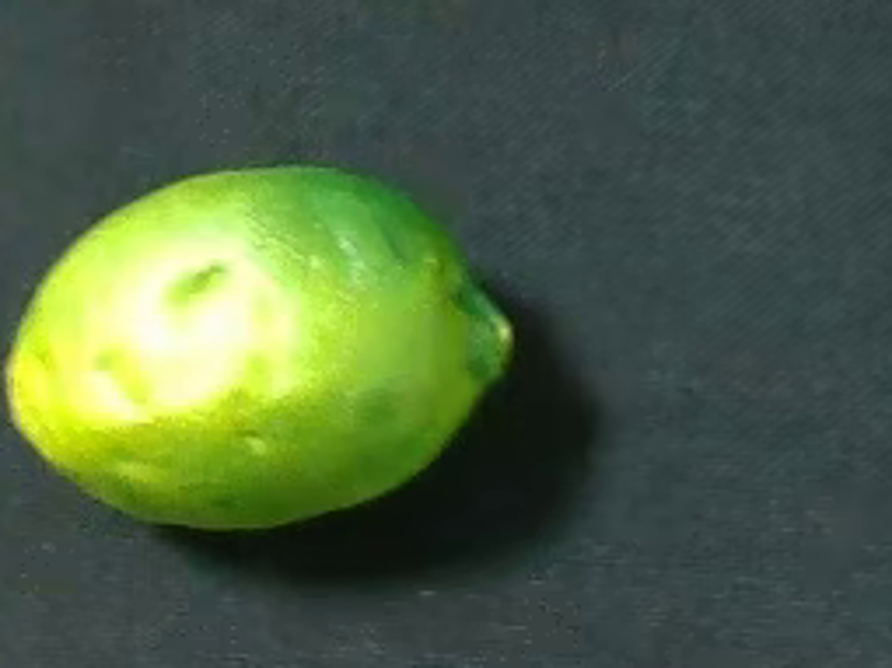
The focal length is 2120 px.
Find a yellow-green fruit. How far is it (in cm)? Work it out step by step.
Location: (257, 351)
Opposite edges: (105, 501), (406, 199)
Size in pixels = sqrt((406 - 105)^2 + (501 - 199)^2) = 426 px
Real size ≈ 7.4 cm
Depth = focal length * real size / size in pixels = 2120 * 7.4 / 426 = 36.8 cm
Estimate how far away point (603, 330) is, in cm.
42.2
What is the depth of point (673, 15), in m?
0.45
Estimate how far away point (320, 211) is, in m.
0.37
